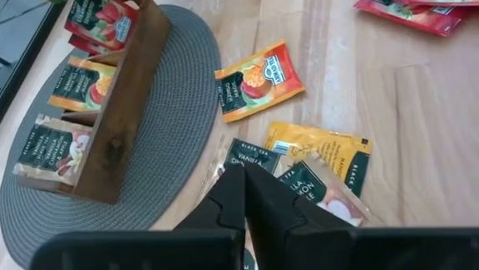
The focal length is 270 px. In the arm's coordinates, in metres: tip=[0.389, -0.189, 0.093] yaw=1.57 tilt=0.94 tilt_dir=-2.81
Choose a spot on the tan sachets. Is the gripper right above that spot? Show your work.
Tan sachets: at (312, 189)
Where the gripper would land: (287, 214)
Offset right in the picture ≈ 0.020 m
Offset up in the picture ≈ 0.012 m
Picture right, in the arm's axes = (cos(yaw), sin(yaw)) = (cos(1.57), sin(1.57)) = (0.001, 1.000)
Picture up, in the arm's axes = (-sin(yaw), cos(yaw)) = (-1.000, 0.001)
Move = offset right · picture right + offset up · picture up = 0.020 · (0.001, 1.000) + 0.012 · (-1.000, 0.001) = (-0.012, 0.020) m
Target = tip + move = (0.389, -0.189) + (-0.012, 0.020) = (0.377, -0.169) m
Distance to move = √((-0.012)² + 0.020²) = 0.023 m
Lined up (within 0.02 m)? 0.023 ≥ 0.02, so no
